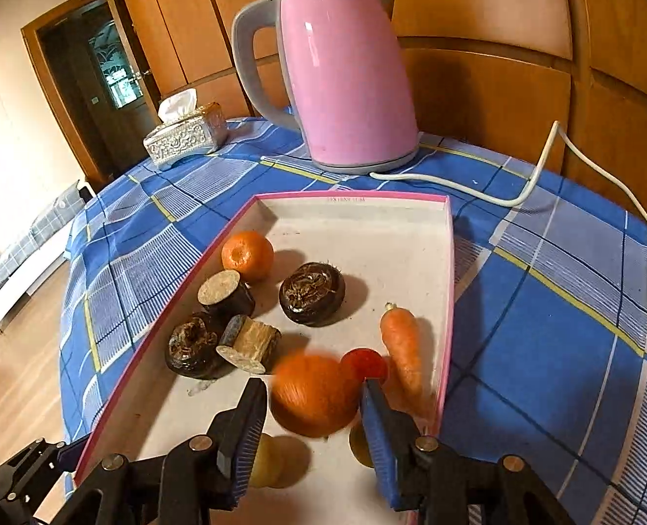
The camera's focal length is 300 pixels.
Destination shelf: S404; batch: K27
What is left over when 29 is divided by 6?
The remainder is 5, because 6 times 4 is 24 and 29 minus 24 is 5.
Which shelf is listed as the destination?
S404
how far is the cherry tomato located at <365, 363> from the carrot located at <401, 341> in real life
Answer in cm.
2.5 cm
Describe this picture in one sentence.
A robot gripper reaches over a pink-rimmed white tray of fruit and vegetables on a blue checked cloth, with a pink kettle and a tissue box behind it.
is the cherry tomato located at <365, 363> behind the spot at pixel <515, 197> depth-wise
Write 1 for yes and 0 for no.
0
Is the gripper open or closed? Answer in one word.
Open
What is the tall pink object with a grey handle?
An electric kettle
